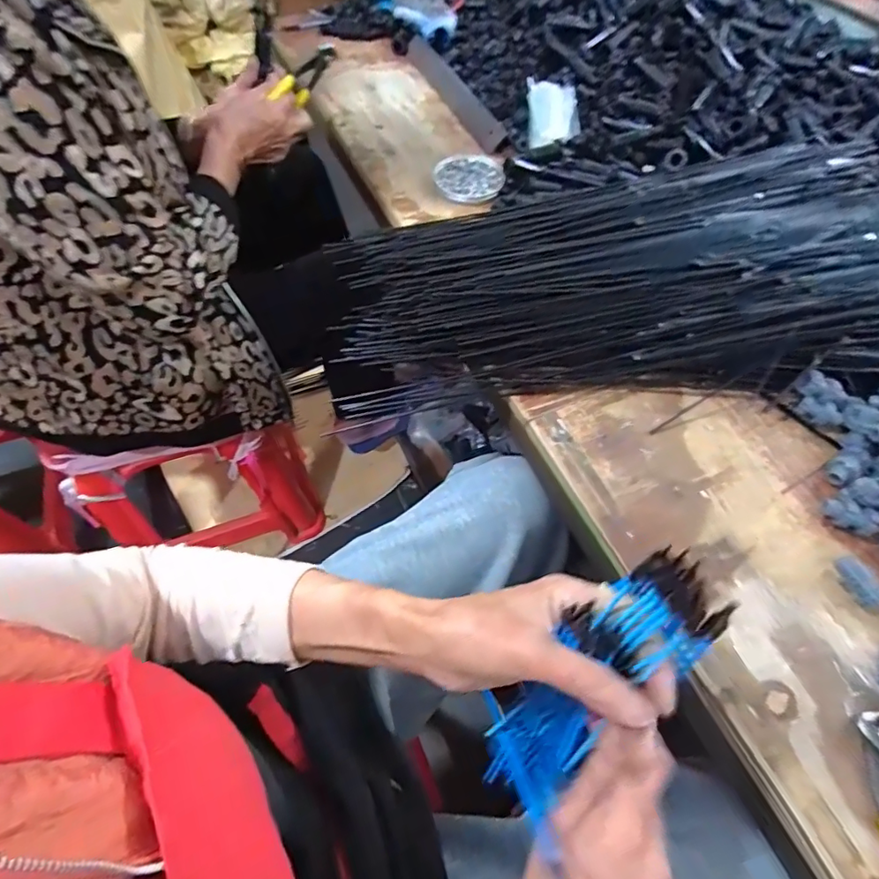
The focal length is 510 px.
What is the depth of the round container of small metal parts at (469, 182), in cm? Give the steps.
Endpoints: (433, 179), (505, 179)
Real span ≈ 9.5 cm
Apparent span = 505 - 433 = 72 px
Distance = focal length * real span / apparent span = 510 * 9.5 / 72 = 67.3 cm
